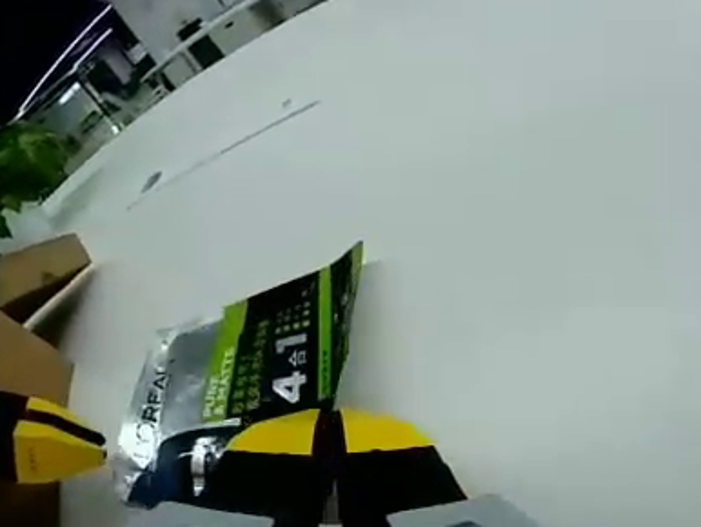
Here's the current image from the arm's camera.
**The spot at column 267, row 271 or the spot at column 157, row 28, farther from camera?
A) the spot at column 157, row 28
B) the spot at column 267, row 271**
A) the spot at column 157, row 28

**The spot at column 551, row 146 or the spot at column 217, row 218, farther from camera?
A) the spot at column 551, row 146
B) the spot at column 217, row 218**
B) the spot at column 217, row 218

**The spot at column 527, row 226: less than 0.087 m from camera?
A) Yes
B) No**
B) No

